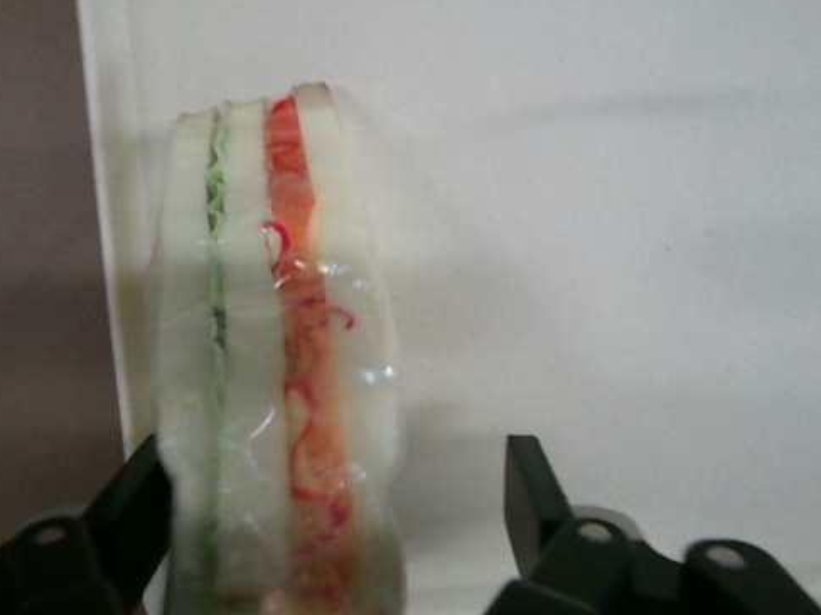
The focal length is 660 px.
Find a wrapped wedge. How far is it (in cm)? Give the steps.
Location: (277, 373)
Edges: (154, 367), (396, 360)
Apparent span = sqrt((396 - 154)^2 + (367 - 360)^2) = 242 px
Physical span: about 5.0 cm
Depth = focal length * physical span / apparent span = 660 * 5.0 / 242 = 13.6 cm
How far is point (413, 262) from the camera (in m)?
0.21
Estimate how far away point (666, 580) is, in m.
0.10
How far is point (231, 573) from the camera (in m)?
0.12
